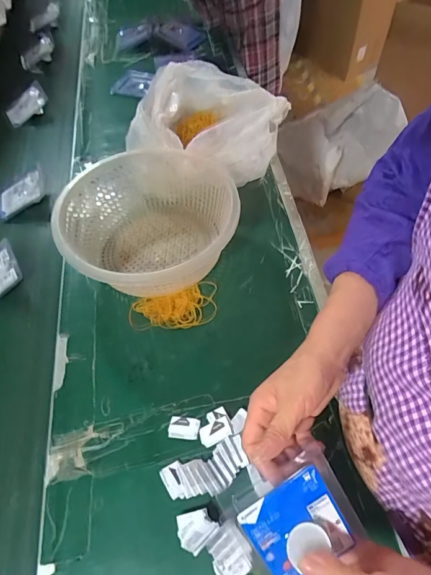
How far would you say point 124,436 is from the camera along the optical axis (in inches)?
19.85

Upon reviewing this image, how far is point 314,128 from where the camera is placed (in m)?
1.395

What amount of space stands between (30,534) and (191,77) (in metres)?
0.809

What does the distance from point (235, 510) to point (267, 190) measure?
543 millimetres

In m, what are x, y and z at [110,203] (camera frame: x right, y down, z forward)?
(-0.184, -0.148, 0.687)

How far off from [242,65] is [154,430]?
3.098 ft

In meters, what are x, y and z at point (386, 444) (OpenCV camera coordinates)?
(0.145, 0.133, 0.308)

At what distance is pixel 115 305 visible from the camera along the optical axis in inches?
24.12

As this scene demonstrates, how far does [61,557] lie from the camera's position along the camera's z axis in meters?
0.438

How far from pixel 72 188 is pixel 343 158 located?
116.8cm

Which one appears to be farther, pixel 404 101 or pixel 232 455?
pixel 404 101

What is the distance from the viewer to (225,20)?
942mm

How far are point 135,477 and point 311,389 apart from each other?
0.921 ft

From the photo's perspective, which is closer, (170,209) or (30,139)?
(170,209)

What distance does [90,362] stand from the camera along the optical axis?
22.41 inches

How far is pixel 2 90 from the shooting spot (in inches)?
38.28

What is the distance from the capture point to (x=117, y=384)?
21.57 inches

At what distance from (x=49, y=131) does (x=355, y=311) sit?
88.7cm

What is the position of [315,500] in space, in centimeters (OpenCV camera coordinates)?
(8.4, 17.8, 30.8)

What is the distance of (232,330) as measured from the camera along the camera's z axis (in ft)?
1.887

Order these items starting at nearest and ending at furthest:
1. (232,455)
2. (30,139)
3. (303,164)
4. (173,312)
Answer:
(232,455) < (173,312) < (30,139) < (303,164)

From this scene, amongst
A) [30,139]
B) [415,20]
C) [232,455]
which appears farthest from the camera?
[415,20]
